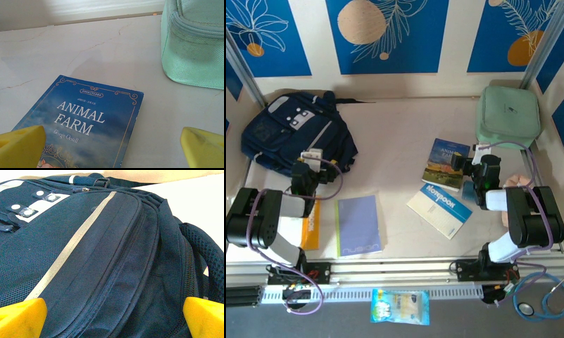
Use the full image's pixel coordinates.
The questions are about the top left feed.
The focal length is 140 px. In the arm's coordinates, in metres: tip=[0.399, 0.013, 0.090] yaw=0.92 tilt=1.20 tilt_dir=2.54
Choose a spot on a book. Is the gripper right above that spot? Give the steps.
Book: at (88, 129)
Where the gripper would land: (119, 156)
Offset right in the image ≈ -0.037 m
Offset up in the image ≈ 0.030 m
Image right, in the arm's axes = (cos(yaw), sin(yaw)) = (cos(0.92), sin(0.92)) = (0.606, 0.796)
Image up, in the arm's axes = (-sin(yaw), cos(yaw)) = (-0.796, 0.606)
Move = offset right × image right + offset up × image up = -0.037 × (0.606, 0.796) + 0.030 × (-0.796, 0.606) = (-0.046, -0.011) m
Target = tip + move = (0.399, 0.013) + (-0.046, -0.011) = (0.353, 0.002) m
Distance to move = √((-0.046)² + (-0.011)²) = 0.047 m
Lined up (within 0.02 m)? 0.047 ≥ 0.02, so no
